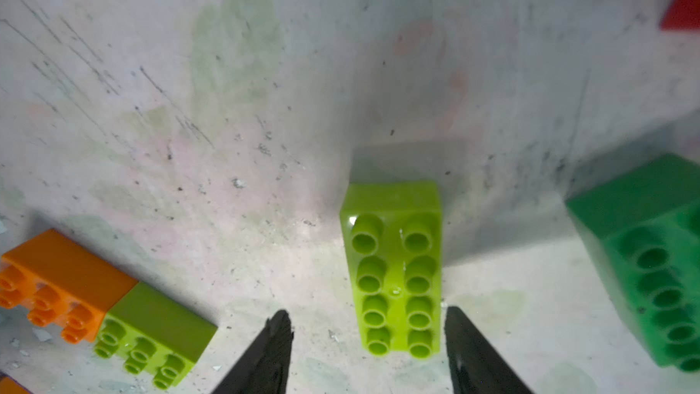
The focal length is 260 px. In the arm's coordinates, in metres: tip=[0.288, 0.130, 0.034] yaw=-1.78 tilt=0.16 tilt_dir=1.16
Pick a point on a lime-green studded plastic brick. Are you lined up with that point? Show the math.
Lime-green studded plastic brick: at (390, 215)
Where the gripper would land: (362, 317)
Offset right in the image ≈ 0.008 m
Offset up in the image ≈ 0.040 m
Image right, in the arm's axes = (cos(yaw), sin(yaw)) = (cos(-1.78), sin(-1.78)) = (-0.208, -0.978)
Image up, in the arm's axes = (-sin(yaw), cos(yaw)) = (0.978, -0.208)
Move = offset right × image right + offset up × image up = 0.008 × (-0.208, -0.978) + 0.040 × (0.978, -0.208) = (0.037, -0.016) m
New position = tip + move = (0.288, 0.130) + (0.037, -0.016) = (0.325, 0.114) m
Distance to move = √(0.037² + (-0.016)²) = 0.040 m
Lined up (within 0.02 m)? 0.040 ≥ 0.02, so no
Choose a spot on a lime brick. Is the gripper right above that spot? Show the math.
Lime brick: at (151, 330)
Where the gripper would land: (362, 317)
Offset right in the image ≈ -0.108 m
Offset up in the image ≈ -0.037 m
Image right, in the arm's axes = (cos(yaw), sin(yaw)) = (cos(-1.78), sin(-1.78)) = (-0.208, -0.978)
Image up, in the arm's axes = (-sin(yaw), cos(yaw)) = (0.978, -0.208)
Move = offset right × image right + offset up × image up = -0.108 × (-0.208, -0.978) + (-0.037) × (0.978, -0.208) = (-0.014, 0.113) m
New position = tip + move = (0.288, 0.130) + (-0.014, 0.113) = (0.274, 0.243) m
Distance to move = √((-0.014)² + 0.113²) = 0.114 m
Lined up (within 0.02 m)? 0.114 ≥ 0.02, so no
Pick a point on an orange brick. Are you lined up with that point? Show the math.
Orange brick: at (72, 289)
Where the gripper would land: (362, 317)
Offset right in the image ≈ -0.140 m
Offset up in the image ≈ -0.014 m (measured in the arm's xy plane; from this camera angle, the point appears above the landing spot)
Image right, in the arm's axes = (cos(yaw), sin(yaw)) = (cos(-1.78), sin(-1.78)) = (-0.208, -0.978)
Image up, in the arm's axes = (-sin(yaw), cos(yaw)) = (0.978, -0.208)
Move = offset right × image right + offset up × image up = -0.140 × (-0.208, -0.978) + (-0.014) × (0.978, -0.208) = (0.015, 0.140) m
New position = tip + move = (0.288, 0.130) + (0.015, 0.140) = (0.303, 0.270) m
Distance to move = √(0.015² + 0.140²) = 0.141 m
Lined up (within 0.02 m)? 0.141 ≥ 0.02, so no
